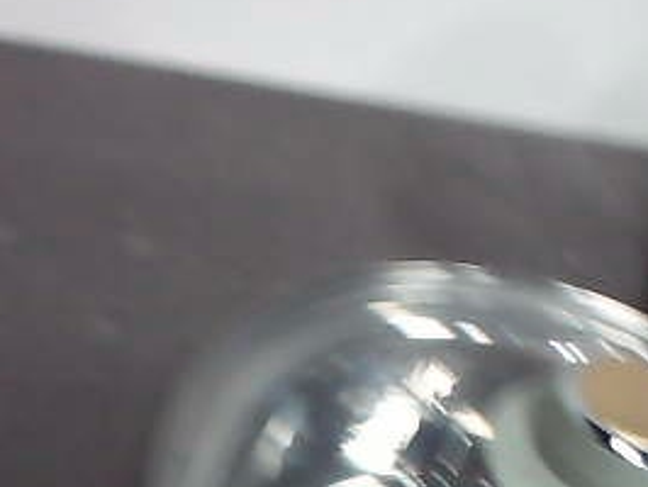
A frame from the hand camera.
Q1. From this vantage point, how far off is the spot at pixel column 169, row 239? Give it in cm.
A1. around 63.6 centimeters

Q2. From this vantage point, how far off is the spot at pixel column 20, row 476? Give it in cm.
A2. around 47.8 centimeters

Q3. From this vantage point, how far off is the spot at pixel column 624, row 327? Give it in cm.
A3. around 40.8 centimeters

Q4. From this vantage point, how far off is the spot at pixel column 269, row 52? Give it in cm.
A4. around 79.1 centimeters

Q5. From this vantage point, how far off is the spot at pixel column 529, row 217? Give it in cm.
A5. around 75.0 centimeters

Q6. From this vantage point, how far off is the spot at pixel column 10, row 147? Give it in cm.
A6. around 67.5 centimeters

